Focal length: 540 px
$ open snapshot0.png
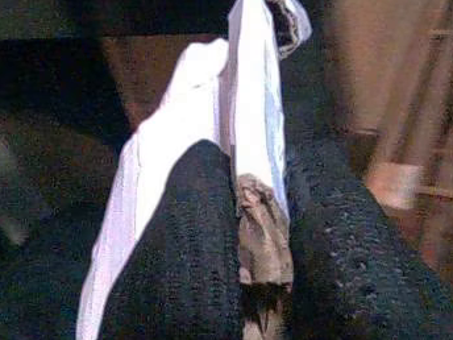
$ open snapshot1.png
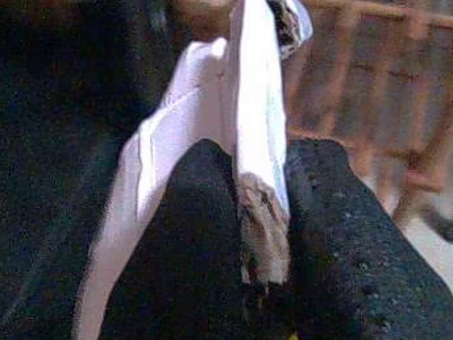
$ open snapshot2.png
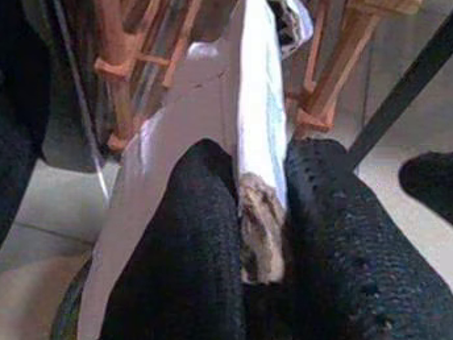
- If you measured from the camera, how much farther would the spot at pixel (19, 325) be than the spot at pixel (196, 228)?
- 617mm
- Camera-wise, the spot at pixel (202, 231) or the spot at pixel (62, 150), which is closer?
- The spot at pixel (202, 231)
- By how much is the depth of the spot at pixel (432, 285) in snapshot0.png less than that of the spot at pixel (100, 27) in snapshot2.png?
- 413mm
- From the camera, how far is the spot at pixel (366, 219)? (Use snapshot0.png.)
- 70mm
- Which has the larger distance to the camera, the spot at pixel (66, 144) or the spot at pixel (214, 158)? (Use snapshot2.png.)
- The spot at pixel (66, 144)
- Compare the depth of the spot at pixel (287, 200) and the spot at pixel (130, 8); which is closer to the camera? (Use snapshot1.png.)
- The spot at pixel (287, 200)
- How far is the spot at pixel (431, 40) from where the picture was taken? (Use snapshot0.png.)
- 621mm
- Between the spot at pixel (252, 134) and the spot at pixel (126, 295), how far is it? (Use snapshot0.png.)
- 29mm
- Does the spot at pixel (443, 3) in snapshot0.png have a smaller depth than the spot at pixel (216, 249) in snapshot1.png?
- Nope
